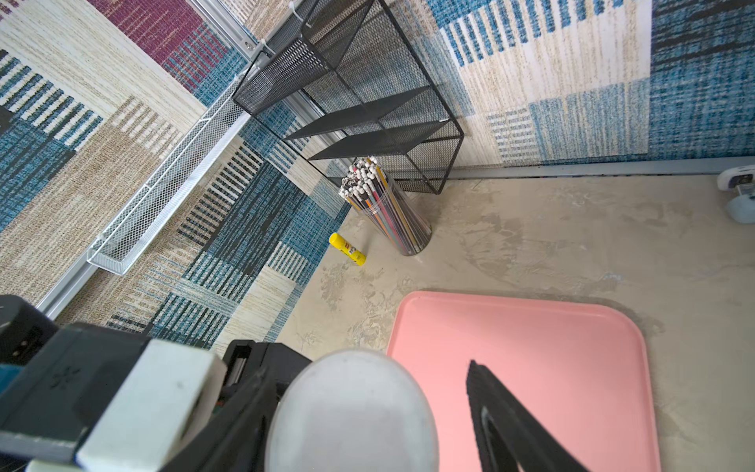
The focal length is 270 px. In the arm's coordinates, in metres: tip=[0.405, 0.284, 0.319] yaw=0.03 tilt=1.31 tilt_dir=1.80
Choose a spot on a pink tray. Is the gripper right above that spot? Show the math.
Pink tray: at (531, 347)
Spot straight below the gripper: (377, 386)
Gap right in the image ≈ 0.025 m
Gap up in the image ≈ 0.108 m
Image right, in the arm's axes = (cos(yaw), sin(yaw)) = (cos(0.03), sin(0.03)) = (1.000, 0.030)
Image up, in the arm's axes = (-sin(yaw), cos(yaw)) = (-0.030, 1.000)
Move = gap right × image right + gap up × image up = 0.025 × (1.000, 0.030) + 0.108 × (-0.030, 1.000) = (0.022, 0.109) m
Target = tip + move = (0.405, 0.284) + (0.022, 0.109) = (0.427, 0.393) m
Distance to move = √(0.022² + 0.109²) = 0.111 m
Lined up (within 0.02 m)? 0.111 ≥ 0.02, so no
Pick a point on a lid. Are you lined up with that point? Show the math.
Lid: at (350, 412)
Spot straight below the gripper: (377, 386)
Gap right in the image ≈ -0.008 m
Gap up in the image ≈ -0.007 m
Image right, in the arm's axes = (cos(yaw), sin(yaw)) = (cos(0.03), sin(0.03)) = (1.000, 0.030)
Image up, in the arm's axes = (-sin(yaw), cos(yaw)) = (-0.030, 1.000)
Move = gap right × image right + gap up × image up = -0.008 × (1.000, 0.030) + (-0.007) × (-0.030, 1.000) = (-0.008, -0.007) m
Target = tip + move = (0.405, 0.284) + (-0.008, -0.007) = (0.397, 0.277) m
Distance to move = √((-0.008)² + (-0.007)²) = 0.011 m
Lined up (within 0.02 m)? 0.011 < 0.02, so yes
